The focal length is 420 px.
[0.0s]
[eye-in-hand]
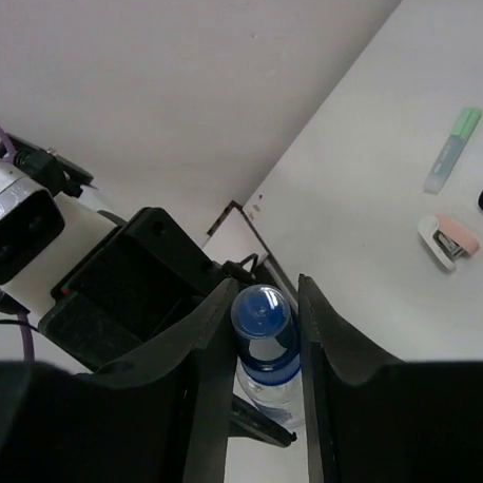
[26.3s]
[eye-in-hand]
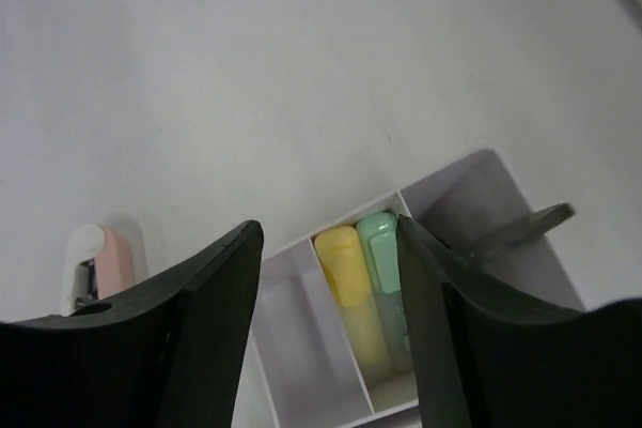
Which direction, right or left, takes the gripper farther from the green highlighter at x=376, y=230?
left
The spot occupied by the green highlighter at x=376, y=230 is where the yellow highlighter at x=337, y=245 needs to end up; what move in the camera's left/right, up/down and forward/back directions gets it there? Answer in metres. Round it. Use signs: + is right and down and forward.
[0.02, -0.01, 0.01]
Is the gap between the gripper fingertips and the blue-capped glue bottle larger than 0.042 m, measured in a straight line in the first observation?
No
